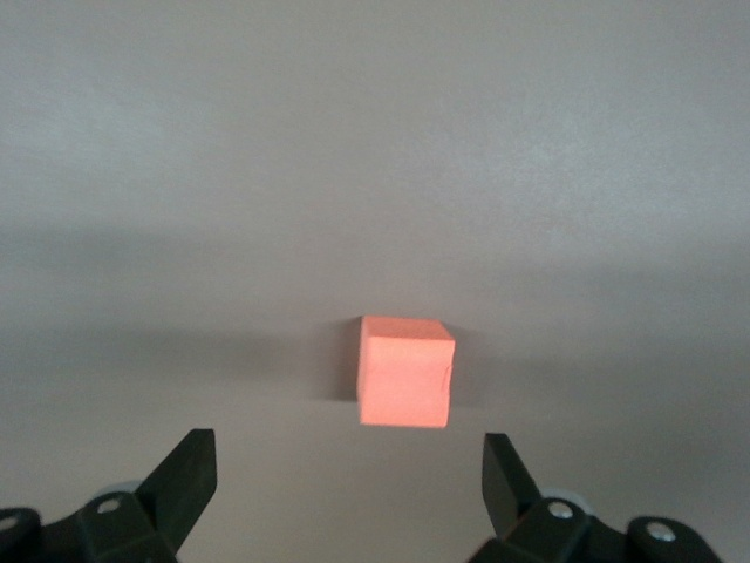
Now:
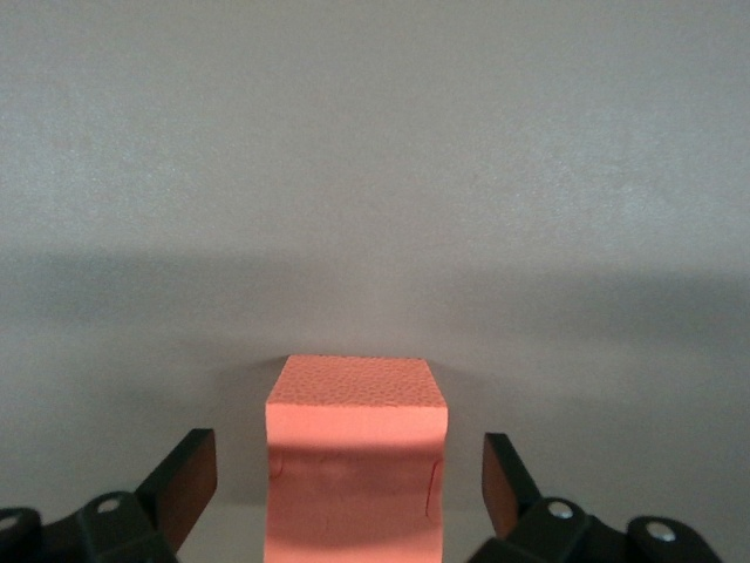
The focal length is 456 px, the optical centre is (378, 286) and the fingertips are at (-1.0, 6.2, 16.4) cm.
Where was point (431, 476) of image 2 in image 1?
[442, 376]
